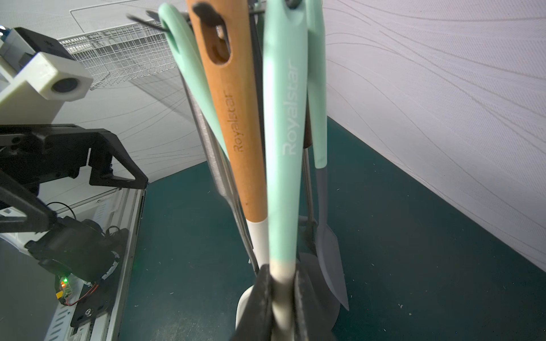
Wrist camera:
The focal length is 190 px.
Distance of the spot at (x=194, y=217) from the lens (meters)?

0.531 m from the camera.

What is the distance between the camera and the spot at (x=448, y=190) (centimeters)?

Roughly 45.3 cm.

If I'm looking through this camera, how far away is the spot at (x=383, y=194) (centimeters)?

Approximately 50.2 cm.

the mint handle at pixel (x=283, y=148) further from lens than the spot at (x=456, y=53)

No

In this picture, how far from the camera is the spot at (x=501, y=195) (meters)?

Depth: 0.363 m.

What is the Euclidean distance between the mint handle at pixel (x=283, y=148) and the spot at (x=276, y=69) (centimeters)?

The distance is about 2.5 cm.

